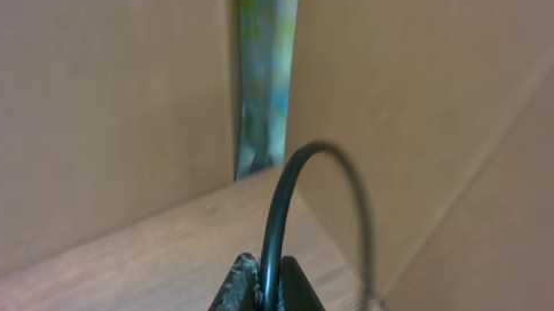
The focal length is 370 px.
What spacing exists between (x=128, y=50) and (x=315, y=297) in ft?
0.937

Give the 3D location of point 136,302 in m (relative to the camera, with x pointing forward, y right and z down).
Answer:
(0.411, -0.153, 0.160)

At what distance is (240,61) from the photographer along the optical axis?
0.376 meters

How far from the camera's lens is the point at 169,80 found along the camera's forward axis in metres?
0.341

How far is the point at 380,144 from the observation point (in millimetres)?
317

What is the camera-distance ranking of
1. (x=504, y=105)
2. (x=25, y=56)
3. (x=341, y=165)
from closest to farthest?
(x=504, y=105)
(x=25, y=56)
(x=341, y=165)

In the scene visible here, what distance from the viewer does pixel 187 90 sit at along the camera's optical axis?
359mm

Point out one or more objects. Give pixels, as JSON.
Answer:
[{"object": "black cable", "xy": [285, 197]}]

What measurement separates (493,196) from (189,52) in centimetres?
26.4

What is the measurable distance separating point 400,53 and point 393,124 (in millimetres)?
58

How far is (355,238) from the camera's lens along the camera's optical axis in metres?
0.418

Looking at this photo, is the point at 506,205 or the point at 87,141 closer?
the point at 506,205

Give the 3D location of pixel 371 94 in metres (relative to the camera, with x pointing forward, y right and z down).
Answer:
(0.303, 0.077, -0.050)

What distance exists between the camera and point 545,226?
21.1cm

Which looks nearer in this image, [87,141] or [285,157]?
[87,141]

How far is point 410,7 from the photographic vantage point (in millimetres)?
235

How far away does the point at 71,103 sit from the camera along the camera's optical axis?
308mm

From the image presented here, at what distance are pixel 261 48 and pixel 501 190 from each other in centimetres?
25.8
